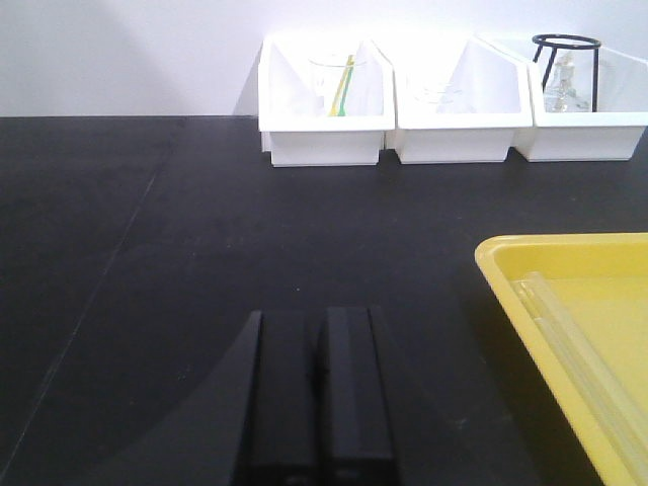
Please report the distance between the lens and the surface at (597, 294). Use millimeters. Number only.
395
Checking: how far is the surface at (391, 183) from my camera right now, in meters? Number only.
0.573
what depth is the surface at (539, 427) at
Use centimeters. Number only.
28.9
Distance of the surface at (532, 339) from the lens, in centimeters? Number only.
30.6
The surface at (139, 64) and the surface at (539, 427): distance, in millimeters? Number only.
698
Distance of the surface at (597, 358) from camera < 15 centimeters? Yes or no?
No
